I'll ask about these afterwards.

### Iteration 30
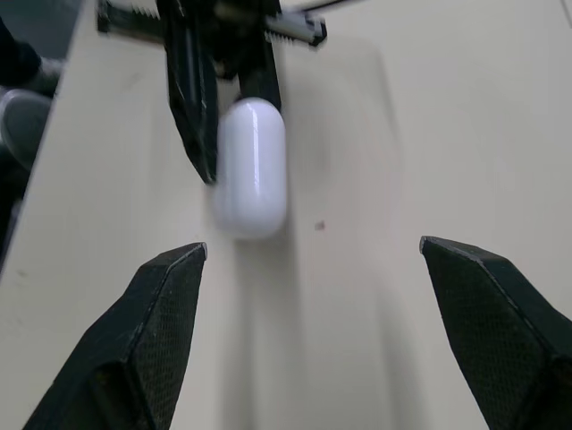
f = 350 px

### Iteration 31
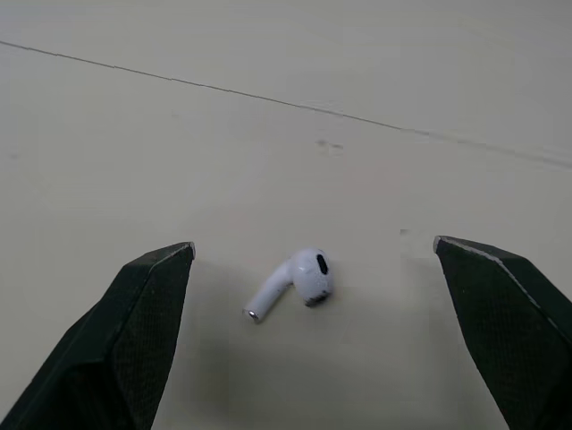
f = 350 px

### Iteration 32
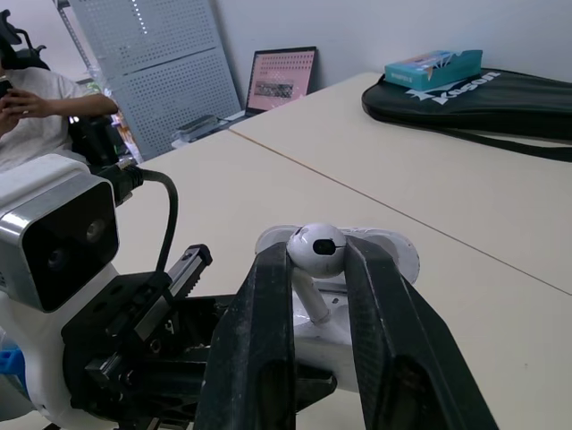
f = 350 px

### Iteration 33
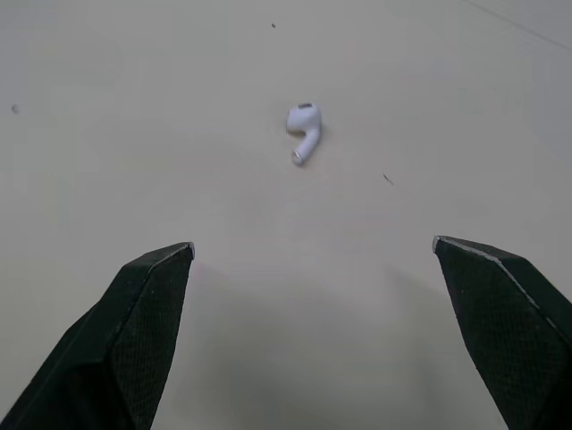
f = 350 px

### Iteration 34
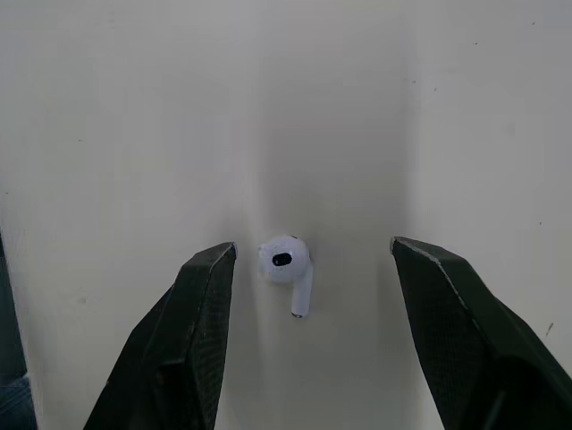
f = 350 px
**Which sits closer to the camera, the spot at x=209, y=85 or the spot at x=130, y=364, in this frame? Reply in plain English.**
The spot at x=130, y=364 is the nearer one.

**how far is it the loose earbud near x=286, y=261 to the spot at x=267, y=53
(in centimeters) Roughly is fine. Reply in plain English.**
It comes to 7 centimeters.

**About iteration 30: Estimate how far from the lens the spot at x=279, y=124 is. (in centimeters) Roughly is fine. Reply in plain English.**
Maybe 15 centimeters.

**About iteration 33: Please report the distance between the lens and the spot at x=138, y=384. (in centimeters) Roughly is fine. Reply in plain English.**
Around 6 centimeters.

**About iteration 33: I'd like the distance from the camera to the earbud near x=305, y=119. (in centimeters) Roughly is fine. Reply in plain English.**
Maybe 18 centimeters.

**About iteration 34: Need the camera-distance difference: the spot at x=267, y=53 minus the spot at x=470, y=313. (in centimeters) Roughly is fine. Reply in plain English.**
Roughly 5 centimeters farther from the camera.

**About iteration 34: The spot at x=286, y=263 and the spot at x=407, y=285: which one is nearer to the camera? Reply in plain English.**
The spot at x=407, y=285.

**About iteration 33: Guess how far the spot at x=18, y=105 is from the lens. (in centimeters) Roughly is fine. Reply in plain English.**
Approximately 18 centimeters.

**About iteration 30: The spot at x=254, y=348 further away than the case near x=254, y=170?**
yes

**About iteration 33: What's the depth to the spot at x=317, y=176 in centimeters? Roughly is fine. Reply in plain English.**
I'd estimate 18 centimeters.

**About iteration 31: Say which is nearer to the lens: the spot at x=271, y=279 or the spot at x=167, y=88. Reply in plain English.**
The spot at x=271, y=279, it seems.

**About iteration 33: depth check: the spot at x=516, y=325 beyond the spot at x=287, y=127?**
no

